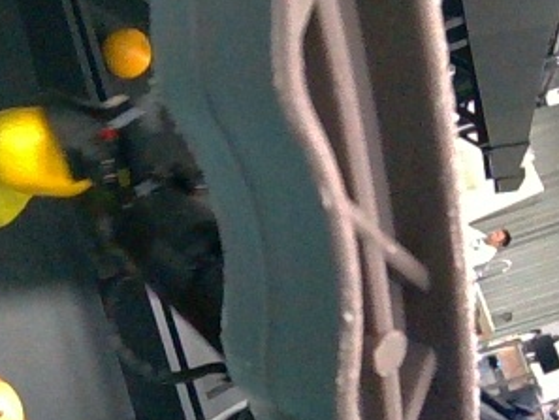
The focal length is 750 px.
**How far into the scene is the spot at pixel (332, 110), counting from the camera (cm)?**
Close to 6.4 cm.

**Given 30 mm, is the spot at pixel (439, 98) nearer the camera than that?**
no

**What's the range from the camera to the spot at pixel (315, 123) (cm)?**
6.1 cm or so.

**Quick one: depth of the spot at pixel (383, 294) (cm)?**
The depth is 6.4 cm.

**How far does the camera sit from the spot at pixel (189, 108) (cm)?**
The depth is 6.7 cm.

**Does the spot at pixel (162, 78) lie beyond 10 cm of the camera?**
no

